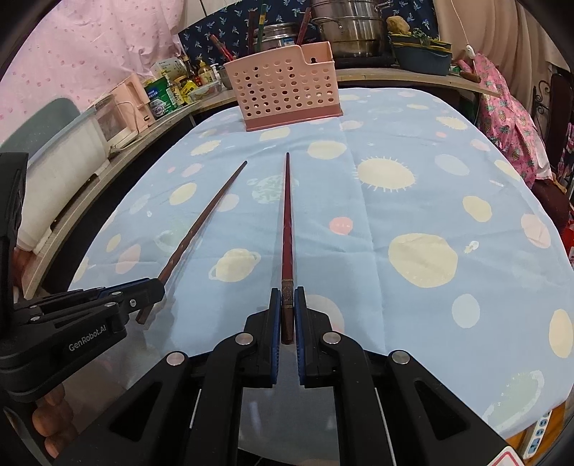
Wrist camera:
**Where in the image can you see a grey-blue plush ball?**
I can't spot any grey-blue plush ball.

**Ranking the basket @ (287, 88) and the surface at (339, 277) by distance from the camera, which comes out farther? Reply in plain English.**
In this photo, of the basket @ (287, 88) and the surface at (339, 277), the more distant one is the basket @ (287, 88).

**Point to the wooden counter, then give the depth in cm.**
(135, 144), 47cm

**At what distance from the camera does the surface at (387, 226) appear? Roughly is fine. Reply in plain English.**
The camera is separated from the surface at (387, 226) by 17cm.

